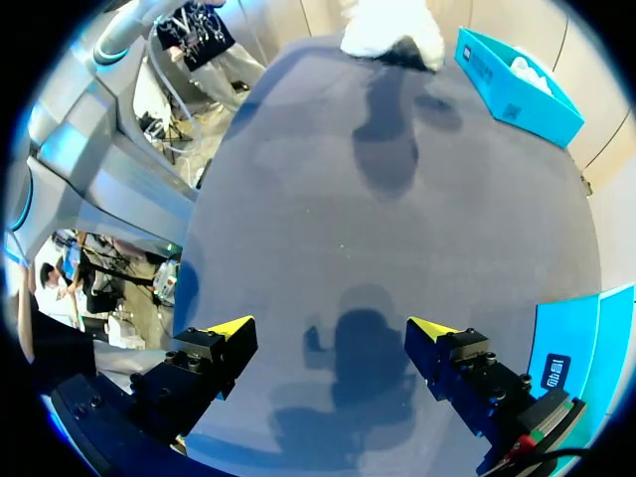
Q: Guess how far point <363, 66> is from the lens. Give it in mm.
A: The camera is 417 millimeters from point <363, 66>.
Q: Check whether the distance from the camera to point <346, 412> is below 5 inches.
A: nope
